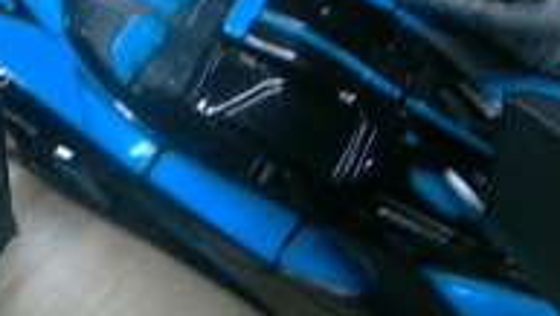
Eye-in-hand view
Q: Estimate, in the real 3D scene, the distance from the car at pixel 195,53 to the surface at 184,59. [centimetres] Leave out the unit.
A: 0.2
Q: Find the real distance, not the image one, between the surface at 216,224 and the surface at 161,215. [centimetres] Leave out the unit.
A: 1.1
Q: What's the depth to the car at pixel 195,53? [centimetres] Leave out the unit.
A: 10.6
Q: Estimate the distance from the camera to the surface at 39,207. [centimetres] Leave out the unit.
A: 11.5
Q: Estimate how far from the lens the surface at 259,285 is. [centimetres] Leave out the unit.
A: 11.3
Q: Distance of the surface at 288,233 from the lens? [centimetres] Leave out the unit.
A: 10.5
